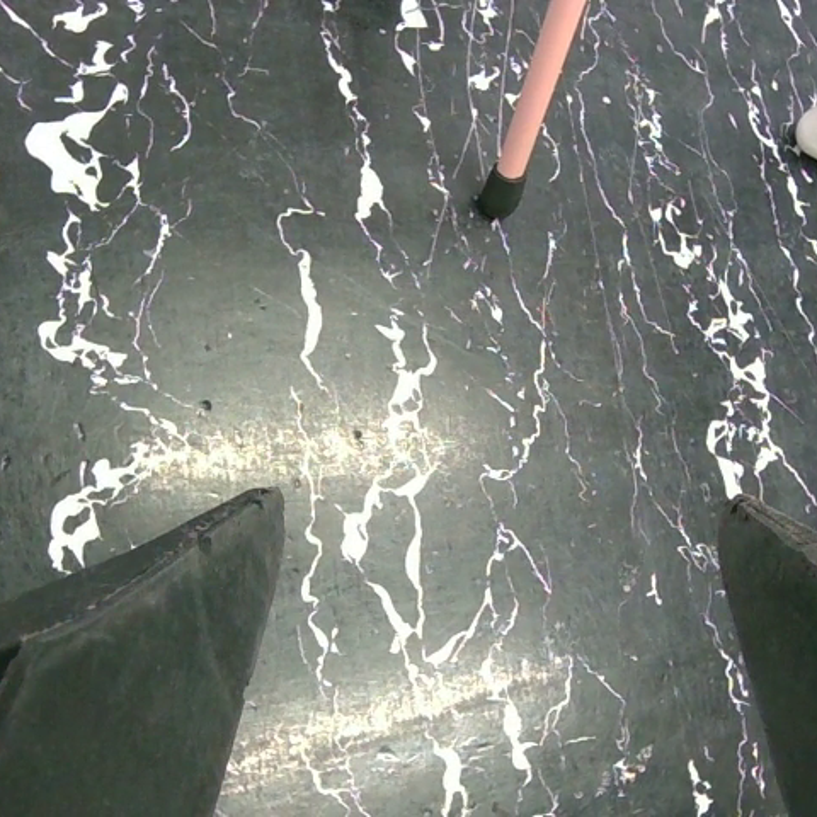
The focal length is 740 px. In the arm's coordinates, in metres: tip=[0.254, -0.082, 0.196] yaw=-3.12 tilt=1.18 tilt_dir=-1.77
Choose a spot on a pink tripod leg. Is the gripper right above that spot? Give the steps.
Pink tripod leg: pixel (499, 196)
Spot straight below the gripper: (299, 553)
Error right in the picture ≈ 0.081 m
Error up in the picture ≈ 0.177 m
Picture right, in the arm's axes = (cos(yaw), sin(yaw)) = (cos(-3.12), sin(-3.12)) = (-1.000, -0.022)
Picture up, in the arm's axes = (-sin(yaw), cos(yaw)) = (0.022, -1.000)
Move = error right * picture right + error up * picture up = 0.081 * (-1.000, -0.022) + 0.177 * (0.022, -1.000) = (-0.077, -0.179) m
Goal = tip + move = (0.254, -0.082) + (-0.077, -0.179) = (0.177, -0.261) m
Length of the move = sqrt((-0.077)^2 + (-0.179)^2) = 0.195 m
Lined up (within 0.02 m)? 0.195 >= 0.02, so no
